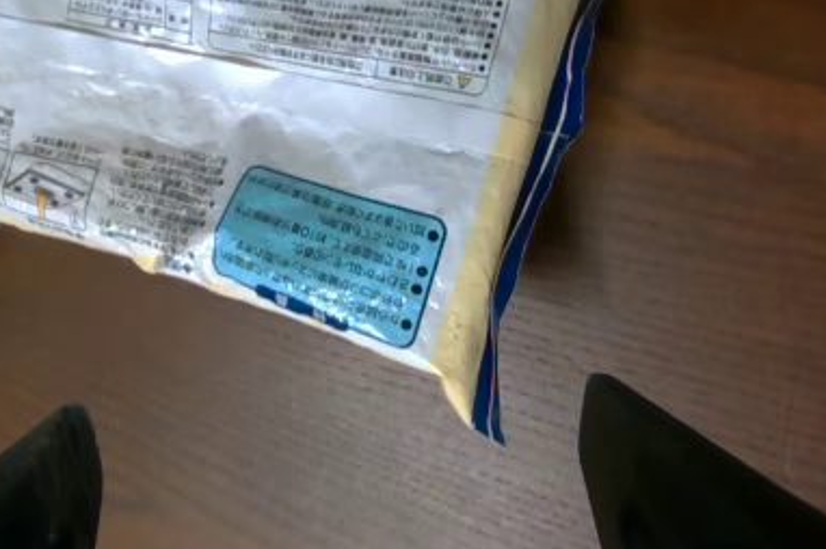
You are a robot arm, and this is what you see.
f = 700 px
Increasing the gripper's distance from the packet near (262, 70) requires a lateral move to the right.
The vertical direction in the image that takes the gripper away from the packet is down.
